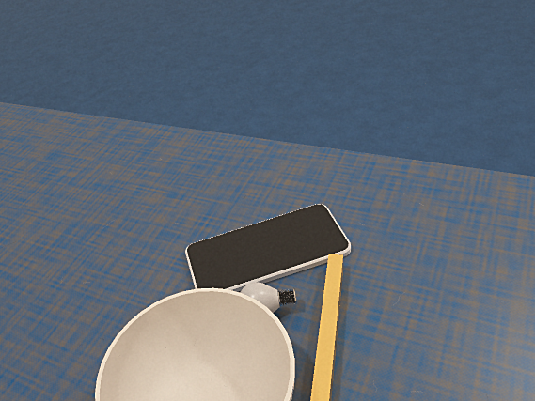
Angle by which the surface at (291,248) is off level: 0°
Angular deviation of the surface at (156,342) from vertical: 28°
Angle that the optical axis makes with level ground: 42°
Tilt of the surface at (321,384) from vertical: 90°
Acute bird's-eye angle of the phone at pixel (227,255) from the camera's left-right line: 18°
